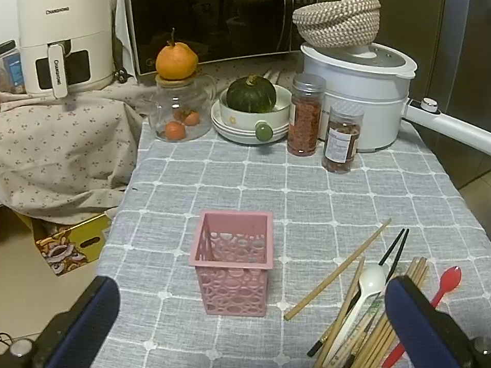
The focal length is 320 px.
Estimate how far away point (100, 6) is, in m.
0.556
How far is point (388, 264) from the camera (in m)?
0.389
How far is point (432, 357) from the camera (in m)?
0.069
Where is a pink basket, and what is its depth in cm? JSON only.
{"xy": [232, 253], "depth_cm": 36.1}
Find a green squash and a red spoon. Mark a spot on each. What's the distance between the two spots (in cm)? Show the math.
Green squash: at (252, 93), depth ≈ 58.1 cm
Red spoon: at (449, 280), depth ≈ 34.6 cm
Offset in the image plane ≈ 40.0 cm
Depth offset = 58.1 - 34.6 = 23.5 cm
Straight-line distance = sqrt(offset in the image plane^2 + depth offset^2) = sqrt(40.0^2 + 23.5^2) = 46.4 cm
